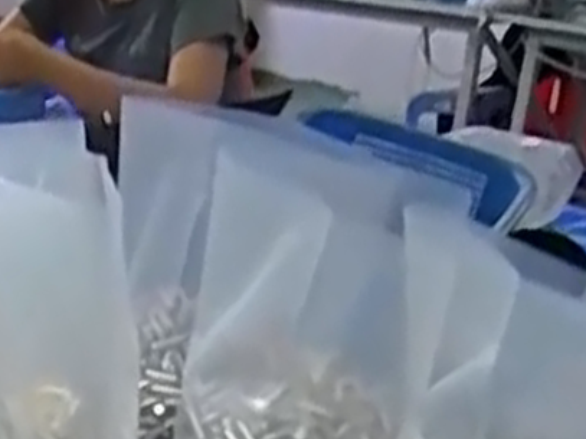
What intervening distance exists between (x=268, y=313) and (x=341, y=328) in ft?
0.22

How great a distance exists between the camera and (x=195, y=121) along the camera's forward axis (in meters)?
0.63

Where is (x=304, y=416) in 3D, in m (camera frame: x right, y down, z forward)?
(0.006, 0.096, 0.557)

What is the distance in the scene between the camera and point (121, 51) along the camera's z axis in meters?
1.62

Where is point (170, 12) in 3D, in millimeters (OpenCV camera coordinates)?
(-167, -279, 1575)

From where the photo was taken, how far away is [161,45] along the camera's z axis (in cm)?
159.7

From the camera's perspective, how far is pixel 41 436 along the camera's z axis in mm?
535

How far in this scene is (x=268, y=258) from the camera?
547 millimetres

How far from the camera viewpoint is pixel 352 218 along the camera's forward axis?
1.866 feet

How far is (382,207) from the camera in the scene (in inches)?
22.72

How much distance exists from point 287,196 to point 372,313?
93mm

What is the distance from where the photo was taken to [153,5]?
1.59 metres

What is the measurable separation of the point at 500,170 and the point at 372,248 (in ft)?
1.27

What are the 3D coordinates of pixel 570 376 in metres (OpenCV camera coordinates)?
(0.115, 0.066, 0.489)

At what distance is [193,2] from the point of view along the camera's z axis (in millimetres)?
1567
